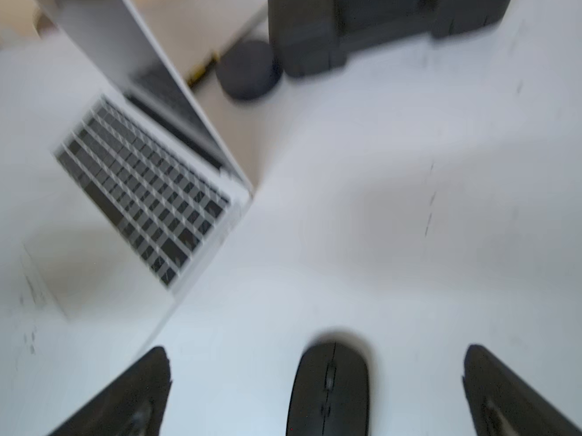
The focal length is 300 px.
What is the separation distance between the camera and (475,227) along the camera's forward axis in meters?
0.24

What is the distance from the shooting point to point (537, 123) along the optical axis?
246mm

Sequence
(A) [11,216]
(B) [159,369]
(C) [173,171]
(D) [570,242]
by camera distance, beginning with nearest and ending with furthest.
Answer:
1. (B) [159,369]
2. (D) [570,242]
3. (C) [173,171]
4. (A) [11,216]

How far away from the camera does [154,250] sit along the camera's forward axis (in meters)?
0.32

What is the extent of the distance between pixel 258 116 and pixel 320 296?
7.91 inches

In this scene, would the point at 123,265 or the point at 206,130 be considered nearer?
the point at 206,130

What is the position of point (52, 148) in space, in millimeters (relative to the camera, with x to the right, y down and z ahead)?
(-331, -92, 430)

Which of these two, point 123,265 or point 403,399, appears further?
point 123,265

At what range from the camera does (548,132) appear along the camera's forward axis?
241 millimetres

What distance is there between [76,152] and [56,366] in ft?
0.80

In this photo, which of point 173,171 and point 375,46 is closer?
point 375,46

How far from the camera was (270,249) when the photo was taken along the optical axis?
285 millimetres

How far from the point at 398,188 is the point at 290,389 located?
0.18 metres

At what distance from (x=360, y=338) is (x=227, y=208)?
0.17m

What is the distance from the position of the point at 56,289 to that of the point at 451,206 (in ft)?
1.36

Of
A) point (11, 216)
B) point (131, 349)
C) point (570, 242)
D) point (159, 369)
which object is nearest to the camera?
point (159, 369)

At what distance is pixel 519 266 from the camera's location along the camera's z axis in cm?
21.9

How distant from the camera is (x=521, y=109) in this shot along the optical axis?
0.832 feet

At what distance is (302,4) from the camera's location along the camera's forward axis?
0.28m

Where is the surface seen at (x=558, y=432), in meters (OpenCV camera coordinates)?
(0.057, 0.043, 0.062)

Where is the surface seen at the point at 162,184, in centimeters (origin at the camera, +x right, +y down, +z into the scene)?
(-14.4, -3.6, 34.5)

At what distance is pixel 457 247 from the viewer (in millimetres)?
236

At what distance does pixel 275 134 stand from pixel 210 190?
9.0 cm
